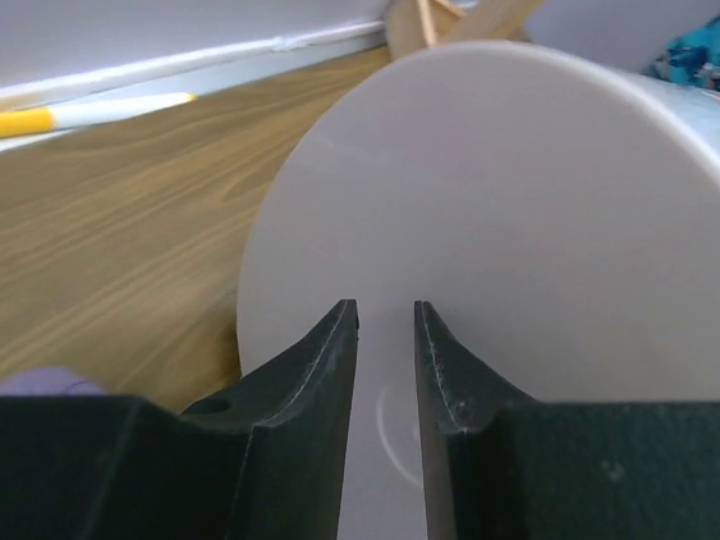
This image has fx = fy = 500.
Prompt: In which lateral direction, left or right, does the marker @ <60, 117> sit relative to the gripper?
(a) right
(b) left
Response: b

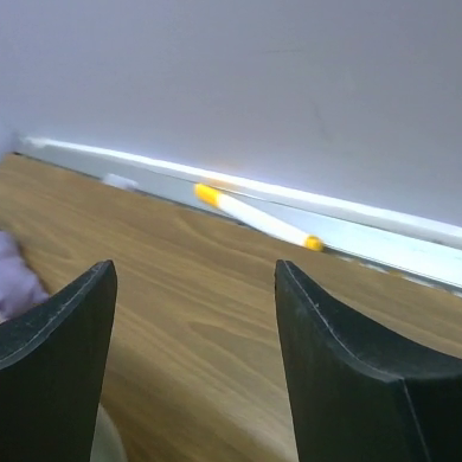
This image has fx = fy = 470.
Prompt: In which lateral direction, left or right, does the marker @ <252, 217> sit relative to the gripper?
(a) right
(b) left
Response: a

